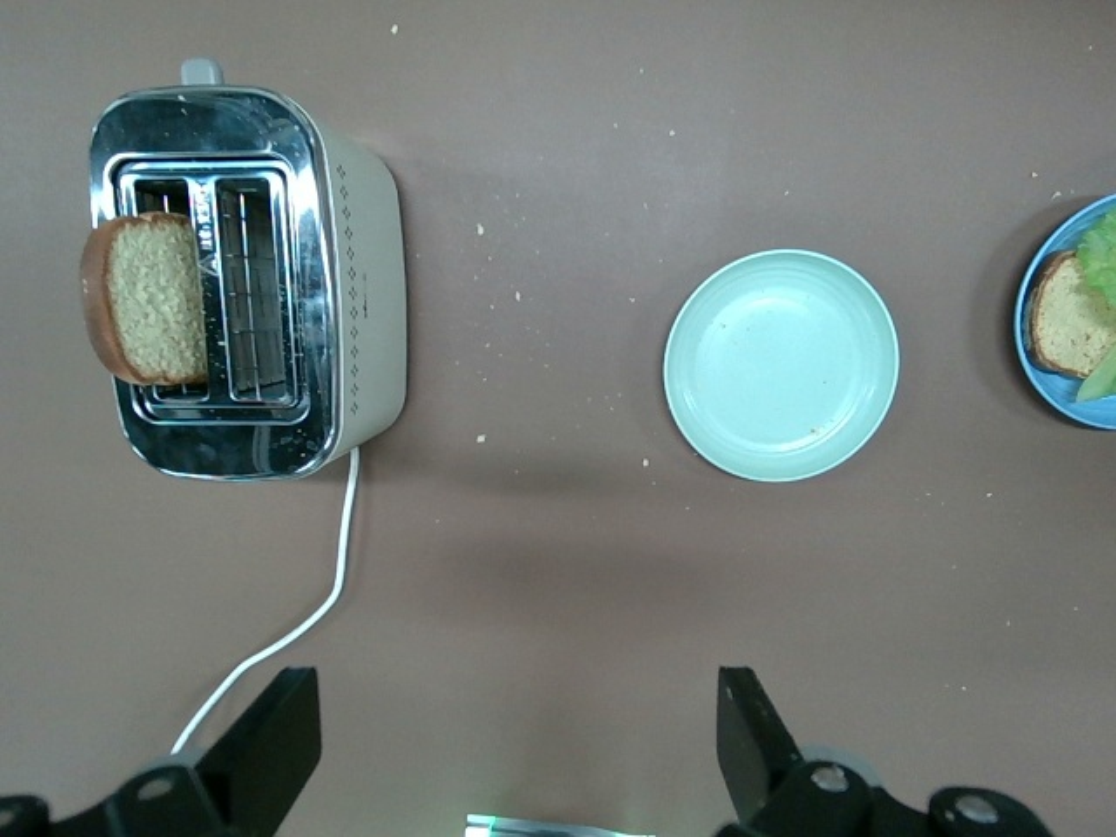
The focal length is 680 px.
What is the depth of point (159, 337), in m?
0.416
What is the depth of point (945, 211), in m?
0.569
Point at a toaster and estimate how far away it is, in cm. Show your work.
Location: (288, 204)
Edge pixels: (234, 86), (268, 478)
Size in the image = √((268 - 234)² + (478 - 86)²) = 393 px
Actual size ≈ 24.5 cm
Depth = focal length · actual size / size in the image = 680 · 24.5 / 393 = 42.4 cm
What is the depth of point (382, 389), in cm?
53.3
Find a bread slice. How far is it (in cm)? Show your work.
Location: (142, 283)
Edge pixels: (135, 216), (150, 384)
Size in the image = √((150 - 135)² + (384 - 216)²) = 169 px
Actual size ≈ 10.1 cm
Depth = focal length · actual size / size in the image = 680 · 10.1 / 169 = 40.6 cm
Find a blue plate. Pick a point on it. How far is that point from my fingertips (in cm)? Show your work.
Where the fingertips would meet: at (521, 681), depth ≈ 16.4 cm
Blue plate: at (780, 367), depth ≈ 59.2 cm
Ahead = object depth - fingertip depth = 59.2 - 16.4 = 42.8 cm
Right of the fingertips ≈ 20.0 cm
Down from the fingertips ≈ -11.4 cm
Distance = √(ahead² + right² + down²) = √(42.8² + 20.0² + (-11.4)²) = 48.6 cm
